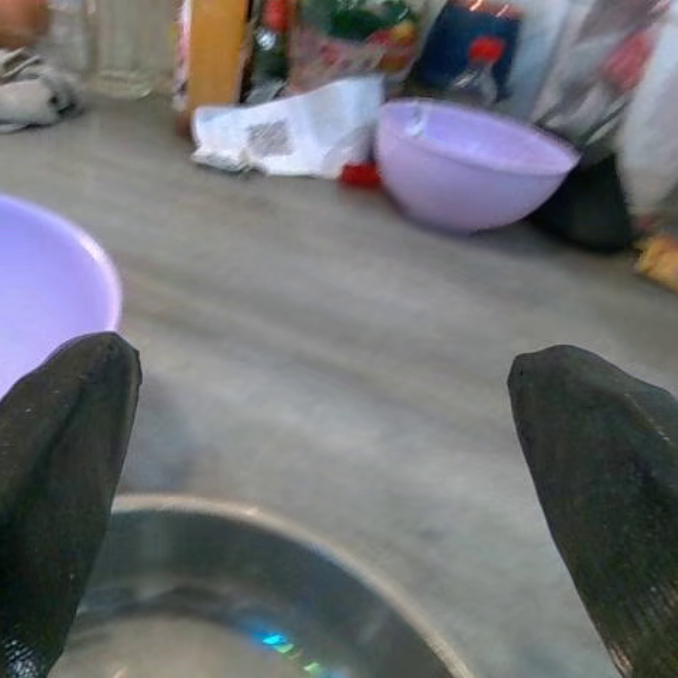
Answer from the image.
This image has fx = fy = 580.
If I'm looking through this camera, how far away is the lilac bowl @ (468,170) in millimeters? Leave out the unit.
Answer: 360
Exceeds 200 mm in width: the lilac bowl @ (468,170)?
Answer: no
